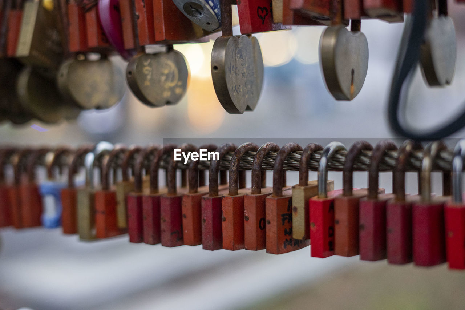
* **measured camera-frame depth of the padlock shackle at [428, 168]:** 36.2 cm
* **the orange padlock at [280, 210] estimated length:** 6.6 cm
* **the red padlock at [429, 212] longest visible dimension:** 6.8 cm
